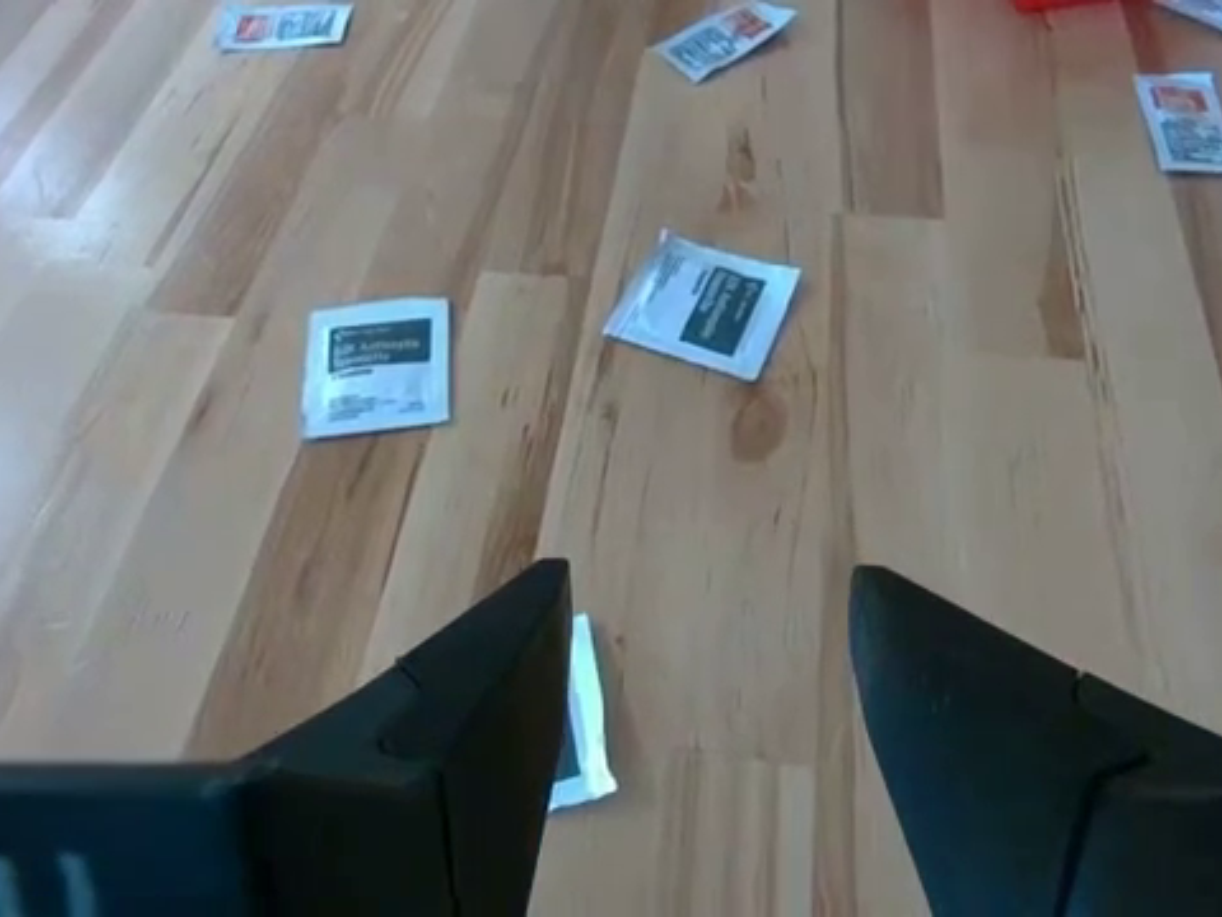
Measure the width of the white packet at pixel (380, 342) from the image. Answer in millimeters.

51

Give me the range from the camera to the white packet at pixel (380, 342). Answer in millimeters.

302

